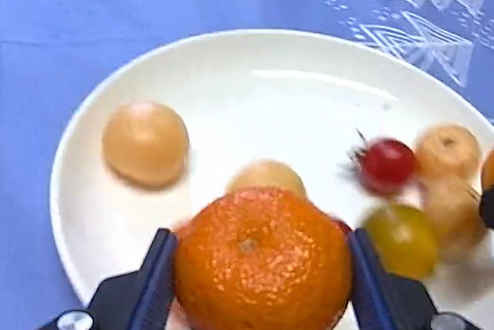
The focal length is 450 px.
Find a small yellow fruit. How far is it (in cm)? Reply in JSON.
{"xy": [266, 171], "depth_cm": 20.6}
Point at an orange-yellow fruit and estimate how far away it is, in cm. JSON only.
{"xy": [262, 264], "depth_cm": 9.7}
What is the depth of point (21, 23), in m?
0.335
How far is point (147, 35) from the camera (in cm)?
34.5
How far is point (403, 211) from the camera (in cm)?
18.6
